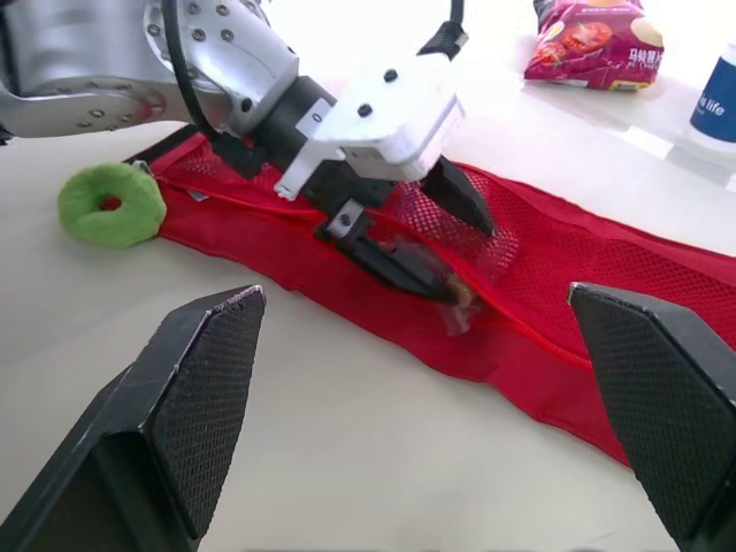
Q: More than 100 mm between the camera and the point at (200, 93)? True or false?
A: true
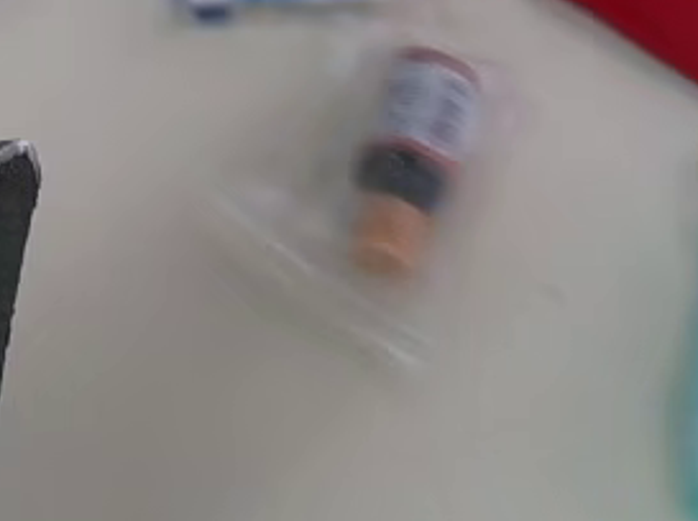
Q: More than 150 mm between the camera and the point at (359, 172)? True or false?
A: true
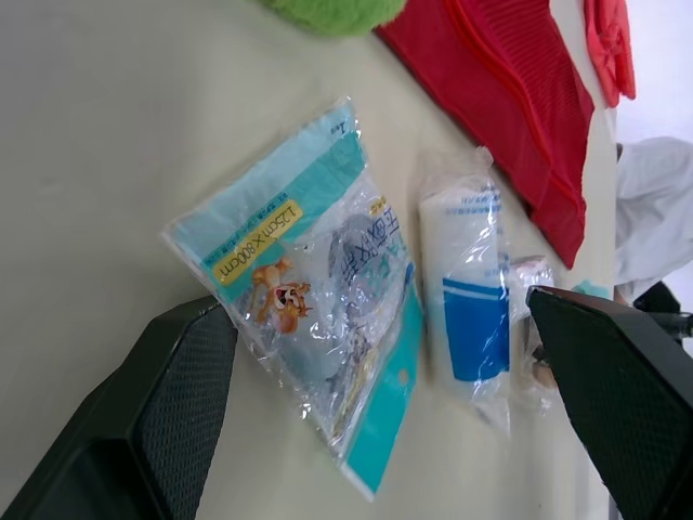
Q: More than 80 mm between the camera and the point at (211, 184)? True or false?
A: true
